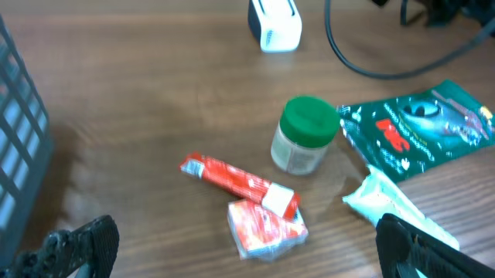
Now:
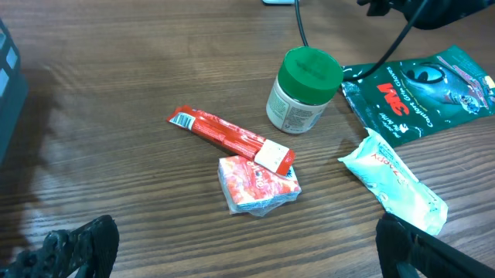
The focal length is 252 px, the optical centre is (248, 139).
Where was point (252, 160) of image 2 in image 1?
[259, 205]
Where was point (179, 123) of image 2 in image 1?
[190, 171]
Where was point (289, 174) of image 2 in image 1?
[296, 218]
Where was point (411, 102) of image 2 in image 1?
[411, 136]
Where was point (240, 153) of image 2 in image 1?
[247, 198]
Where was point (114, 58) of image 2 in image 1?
[129, 111]
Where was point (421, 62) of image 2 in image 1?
[416, 97]
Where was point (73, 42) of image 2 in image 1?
[92, 98]
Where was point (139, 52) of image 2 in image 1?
[152, 105]
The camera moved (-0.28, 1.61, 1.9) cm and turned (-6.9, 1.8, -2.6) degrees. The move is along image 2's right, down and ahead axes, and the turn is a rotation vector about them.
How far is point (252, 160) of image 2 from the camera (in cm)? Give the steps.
In image 1: (259, 205)
Lens distortion: small
Corrected for the turn = (259, 205) rotated by (6.9, -1.8, 2.6) degrees = (249, 174)
Shift in y = 174 - 160 = 14 px
Pixels from centre = 174 - 139 = 35 px
Depth = (focal length * move down - pixels from centre * move ahead) / shift = (252 * 1.61 - 35 * 1.9) / 14 = (405.72 - 66.5) / 14 = 339.22 / 14 = 24.2 cm
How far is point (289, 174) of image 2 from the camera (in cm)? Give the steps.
In image 1: (296, 218)
Lens distortion: small
Corrected for the turn = (296, 218) rotated by (6.9, -1.8, 2.6) degrees = (284, 187)
Shift in y = 187 - 174 = 13 px
Pixels from centre = 187 - 139 = 48 px
Depth = (focal length * move down - pixels from centre * move ahead) / shift = (252 * 1.61 - 48 * 1.9) / 13 = (405.72 - 91.2) / 13 = 314.52 / 13 = 24.2 cm
